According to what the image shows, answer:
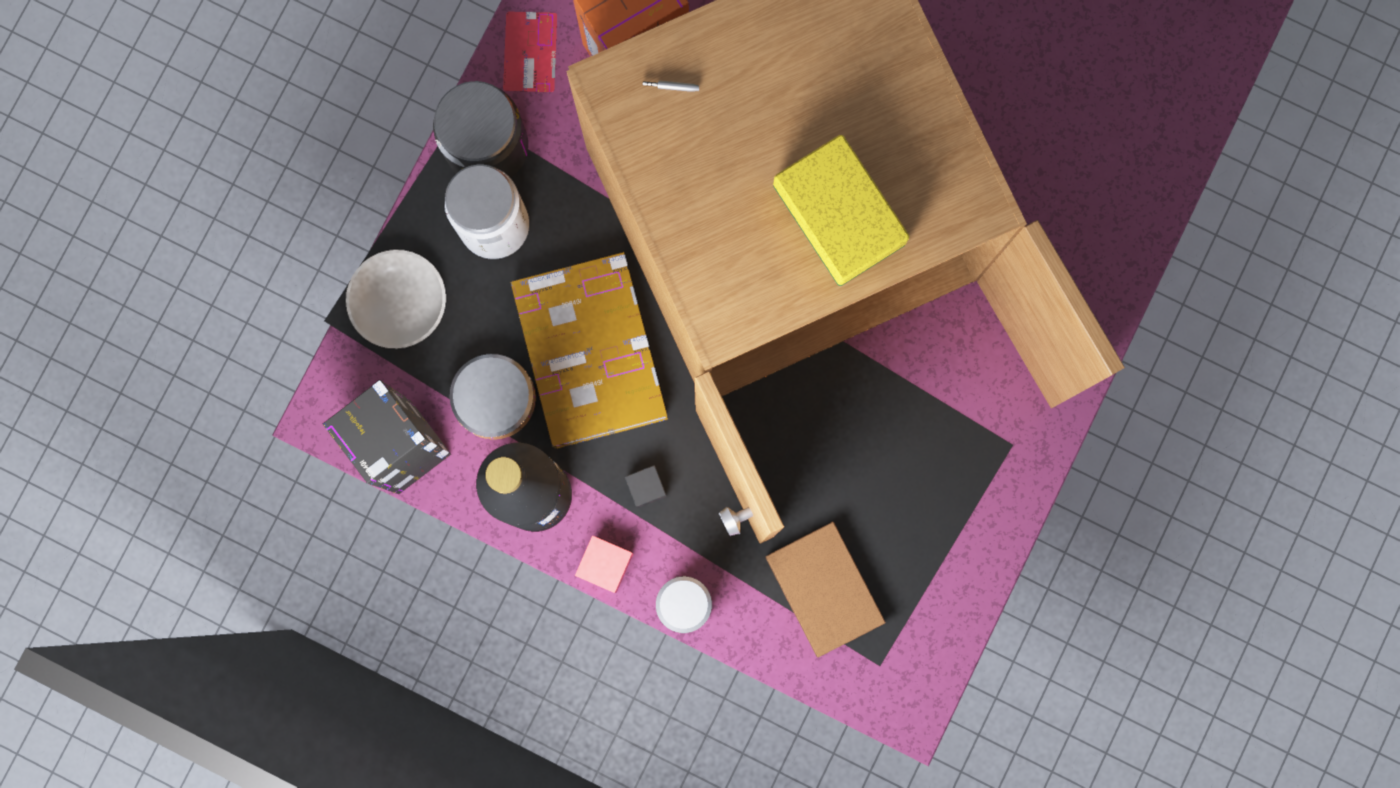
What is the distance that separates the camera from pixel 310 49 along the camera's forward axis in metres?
2.566

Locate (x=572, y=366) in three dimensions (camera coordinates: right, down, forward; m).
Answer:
(-0.130, -0.028, 1.849)

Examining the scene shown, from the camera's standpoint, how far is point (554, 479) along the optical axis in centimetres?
167.4

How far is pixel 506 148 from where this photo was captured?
1810mm

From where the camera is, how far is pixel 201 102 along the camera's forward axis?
2.558 meters

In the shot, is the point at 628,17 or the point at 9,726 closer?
the point at 628,17

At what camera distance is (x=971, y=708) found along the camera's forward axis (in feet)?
8.073

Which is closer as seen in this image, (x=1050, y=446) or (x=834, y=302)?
(x=834, y=302)

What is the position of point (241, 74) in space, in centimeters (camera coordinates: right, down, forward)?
(-64.8, -45.1, 256.2)

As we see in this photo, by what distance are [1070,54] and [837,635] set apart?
660 millimetres

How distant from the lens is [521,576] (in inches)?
97.71

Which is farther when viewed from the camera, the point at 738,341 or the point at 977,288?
the point at 977,288

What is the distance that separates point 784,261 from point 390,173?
42.77 inches

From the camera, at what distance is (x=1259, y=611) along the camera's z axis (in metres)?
2.475

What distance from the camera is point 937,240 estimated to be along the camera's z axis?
1.608 meters

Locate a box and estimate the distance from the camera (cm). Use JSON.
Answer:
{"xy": [825, 590], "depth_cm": 182.6}

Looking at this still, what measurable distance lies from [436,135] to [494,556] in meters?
0.821

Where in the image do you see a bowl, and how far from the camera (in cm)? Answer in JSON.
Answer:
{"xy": [395, 299], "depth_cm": 188.4}

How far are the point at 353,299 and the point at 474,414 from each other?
17.8 cm
